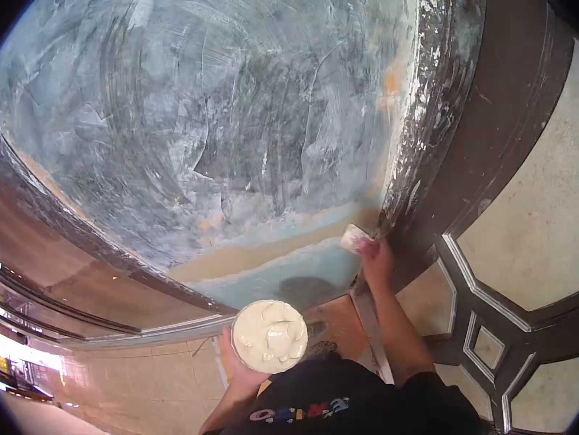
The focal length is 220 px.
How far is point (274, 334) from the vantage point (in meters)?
0.398

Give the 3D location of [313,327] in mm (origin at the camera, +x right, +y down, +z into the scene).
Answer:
(158, 720, 1333)

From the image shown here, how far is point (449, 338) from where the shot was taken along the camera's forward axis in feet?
1.442

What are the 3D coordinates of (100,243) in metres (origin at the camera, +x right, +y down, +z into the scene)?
(-0.402, 0.053, 0.343)

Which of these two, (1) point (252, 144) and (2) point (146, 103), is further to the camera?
(1) point (252, 144)

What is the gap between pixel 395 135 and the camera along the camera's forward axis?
340 millimetres

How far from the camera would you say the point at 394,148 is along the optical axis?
0.366 metres

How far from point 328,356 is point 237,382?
1046 millimetres

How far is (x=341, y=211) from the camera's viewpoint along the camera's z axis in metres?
0.490

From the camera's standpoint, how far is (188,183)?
0.989ft

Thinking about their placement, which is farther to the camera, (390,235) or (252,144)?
(390,235)

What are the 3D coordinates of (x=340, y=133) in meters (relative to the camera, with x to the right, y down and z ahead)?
(0.076, -0.125, 0.310)

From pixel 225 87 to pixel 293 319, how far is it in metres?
0.412

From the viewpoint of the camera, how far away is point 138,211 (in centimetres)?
30.5

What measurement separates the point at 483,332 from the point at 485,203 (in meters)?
0.300

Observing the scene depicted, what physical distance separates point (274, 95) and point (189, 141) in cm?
11.8

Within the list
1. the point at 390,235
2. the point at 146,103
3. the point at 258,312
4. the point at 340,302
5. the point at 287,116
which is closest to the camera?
the point at 146,103

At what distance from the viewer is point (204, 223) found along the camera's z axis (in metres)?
0.387

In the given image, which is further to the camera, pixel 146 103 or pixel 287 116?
pixel 287 116

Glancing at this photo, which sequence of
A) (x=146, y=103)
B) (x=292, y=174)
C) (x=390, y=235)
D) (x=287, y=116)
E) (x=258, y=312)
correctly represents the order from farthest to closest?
(x=390, y=235)
(x=258, y=312)
(x=292, y=174)
(x=287, y=116)
(x=146, y=103)

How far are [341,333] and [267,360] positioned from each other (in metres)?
1.104

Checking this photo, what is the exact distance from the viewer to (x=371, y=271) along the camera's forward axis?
0.508 m

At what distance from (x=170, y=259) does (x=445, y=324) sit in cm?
75.7
